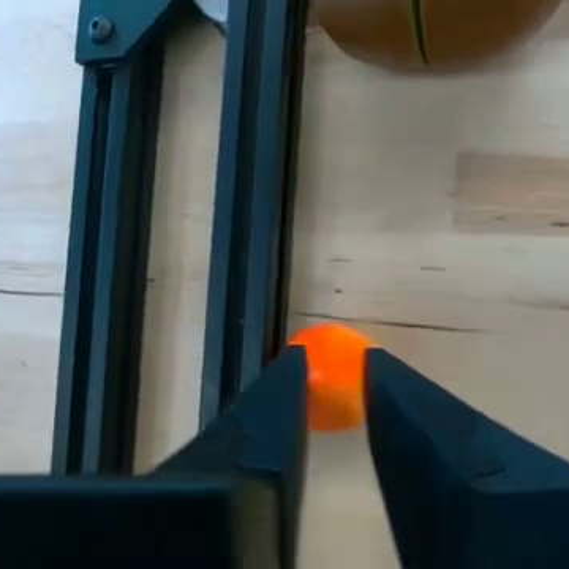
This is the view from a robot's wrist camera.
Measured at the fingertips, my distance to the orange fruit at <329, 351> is 2.5 cm.
